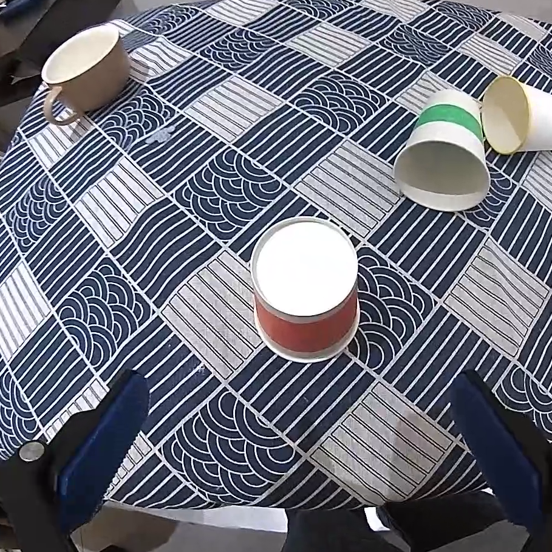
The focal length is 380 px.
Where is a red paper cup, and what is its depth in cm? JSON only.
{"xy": [303, 260], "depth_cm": 18.6}
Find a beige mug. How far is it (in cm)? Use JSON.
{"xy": [87, 68], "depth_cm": 29.3}
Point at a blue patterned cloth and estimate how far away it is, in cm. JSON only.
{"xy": [118, 231], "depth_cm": 29.6}
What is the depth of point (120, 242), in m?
0.29
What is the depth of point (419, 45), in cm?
37.5
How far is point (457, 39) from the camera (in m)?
0.38
